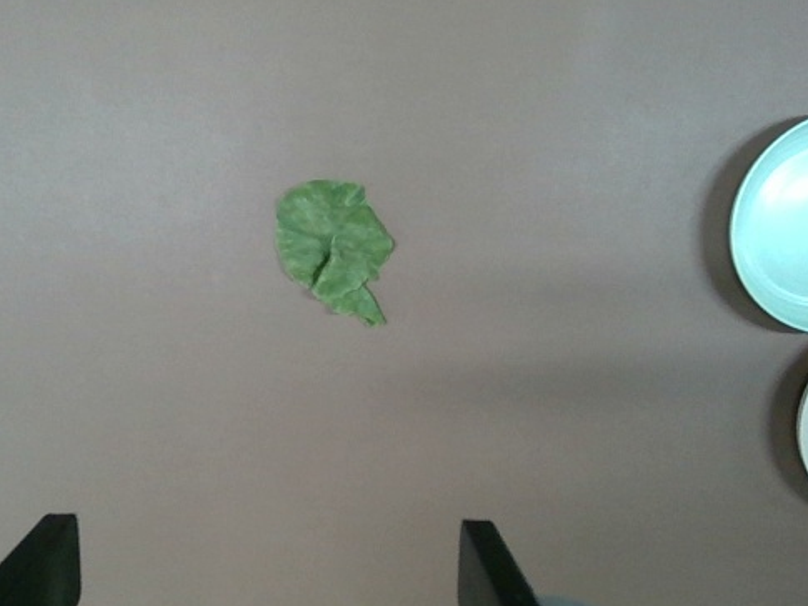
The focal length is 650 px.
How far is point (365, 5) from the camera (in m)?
0.570
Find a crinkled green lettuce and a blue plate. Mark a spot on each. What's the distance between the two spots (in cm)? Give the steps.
Crinkled green lettuce: pixel (334, 243), depth ≈ 59.7 cm
Blue plate: pixel (785, 210), depth ≈ 57.6 cm
Offset in the image plane ≈ 40.7 cm
Depth offset = 59.7 - 57.6 = 2.1 cm
Distance = √(offset in the image plane² + depth offset²) = √(40.7² + 2.1²) = 40.8 cm
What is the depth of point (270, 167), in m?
0.593
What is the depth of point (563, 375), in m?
0.612
